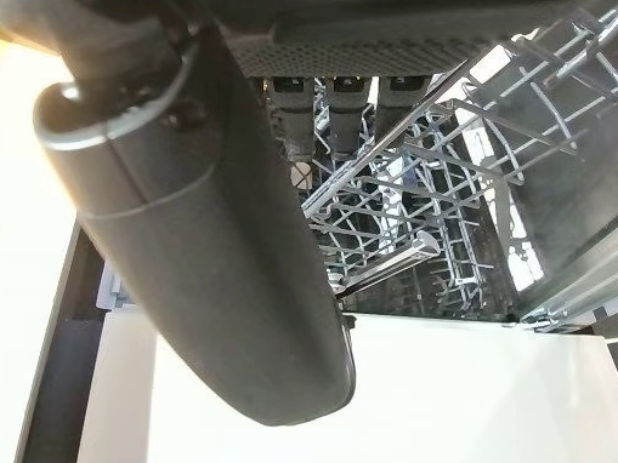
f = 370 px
Quick one: point (359, 15) nearer the lens than point (221, 451)? yes
How much distance separates the camera from point (26, 396)? 20.8 cm
How far off is point (216, 239) from whoever took this picture? 6.2 cm
Is point (562, 333) more in the foreground than point (243, 218)? no
